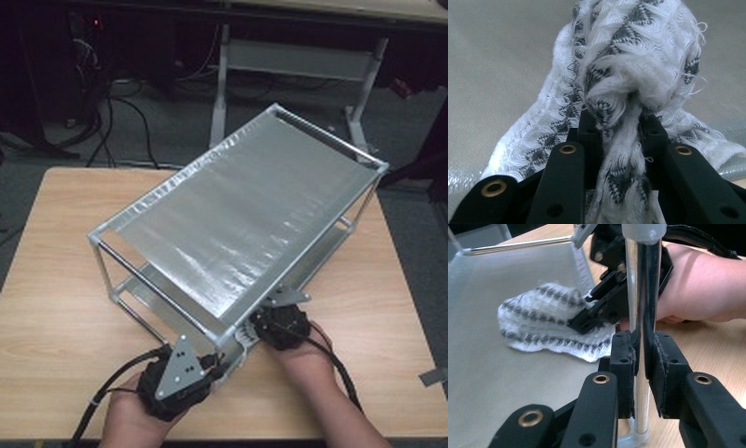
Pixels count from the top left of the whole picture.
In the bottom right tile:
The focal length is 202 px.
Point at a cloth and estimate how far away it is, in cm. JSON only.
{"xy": [549, 321], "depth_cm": 23.8}
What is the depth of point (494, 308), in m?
0.310
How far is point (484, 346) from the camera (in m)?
0.254
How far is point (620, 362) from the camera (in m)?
0.079
